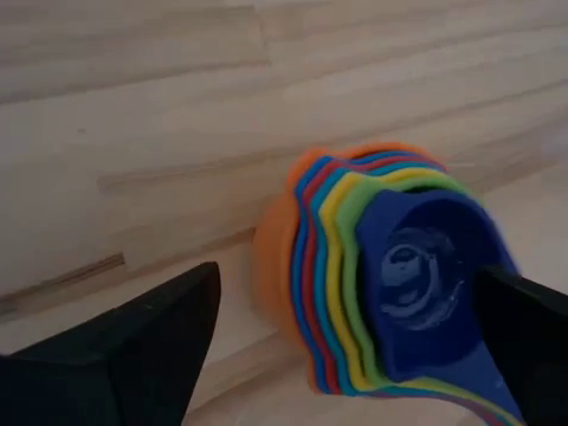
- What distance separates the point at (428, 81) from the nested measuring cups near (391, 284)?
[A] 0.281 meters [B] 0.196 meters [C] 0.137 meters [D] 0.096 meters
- C
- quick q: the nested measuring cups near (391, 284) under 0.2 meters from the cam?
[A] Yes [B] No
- A
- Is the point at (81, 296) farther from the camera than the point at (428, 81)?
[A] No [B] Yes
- A
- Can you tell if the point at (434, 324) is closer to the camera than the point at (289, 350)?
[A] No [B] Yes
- B
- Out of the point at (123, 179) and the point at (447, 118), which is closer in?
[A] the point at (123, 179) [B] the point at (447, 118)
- A
